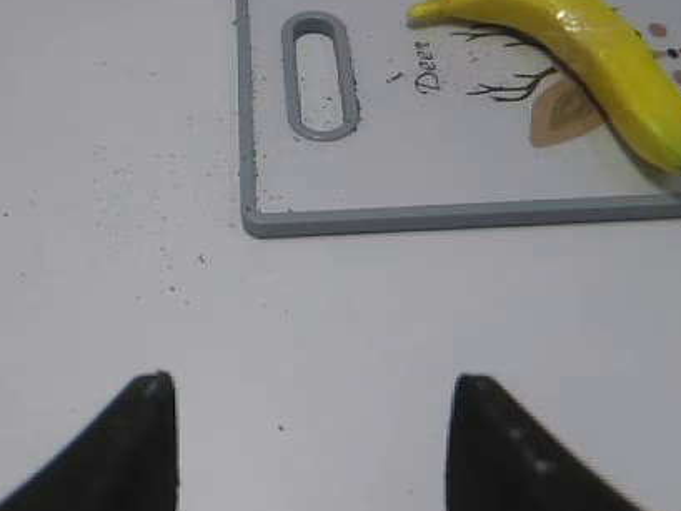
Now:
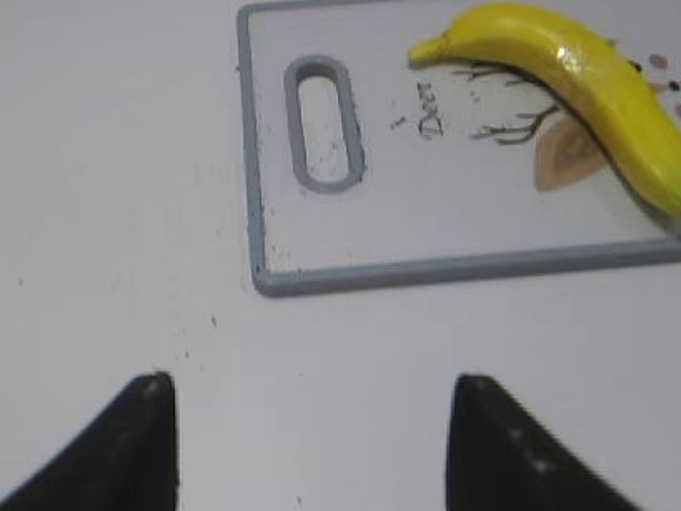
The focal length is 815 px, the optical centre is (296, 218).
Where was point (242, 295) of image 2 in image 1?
[231, 234]
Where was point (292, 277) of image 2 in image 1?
[282, 217]
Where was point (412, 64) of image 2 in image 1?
[411, 23]
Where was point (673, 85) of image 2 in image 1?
[671, 53]
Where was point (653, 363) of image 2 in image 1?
[644, 314]
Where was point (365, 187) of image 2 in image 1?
[359, 136]
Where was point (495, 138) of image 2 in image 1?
[491, 96]
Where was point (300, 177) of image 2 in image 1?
[294, 125]
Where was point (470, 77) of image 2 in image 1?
[469, 38]
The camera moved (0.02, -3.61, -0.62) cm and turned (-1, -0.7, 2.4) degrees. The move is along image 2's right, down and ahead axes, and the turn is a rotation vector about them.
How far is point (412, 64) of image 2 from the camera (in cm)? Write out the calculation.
Same point in image 1: (411, 23)
Lens distortion: small
Without the rotation = (411, 23) rotated by (1, 0.7, -2.4) degrees = (413, 3)
Disparity in y = 3 − 64 = -61 px
Pixels from centre = 3 − 218 = -215 px
Depth = (focal length × move down − pixels from centre × move ahead) ÷ disparity = (815 × (-3.61) − (-215) × (-0.62)) ÷ (-61) = (-2942.15 − 133.3) ÷ (-61) = -3075.45 ÷ (-61) = 50.4 cm
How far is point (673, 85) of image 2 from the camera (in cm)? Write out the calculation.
Same point in image 1: (671, 53)
Lens distortion: small
Without the rotation = (671, 53) rotated by (1, 0.7, -2.4) degrees = (677, 21)
Disparity in y = 21 − 85 = -64 px
Pixels from centre = 21 − 218 = -197 px
Depth = (focal length × move down − pixels from centre × move ahead) ÷ disparity = (815 × (-3.61) − (-197) × (-0.62)) ÷ (-64) = (-2942.15 − 122.14) ÷ (-64) = -3064.29 ÷ (-64) = 47.9 cm
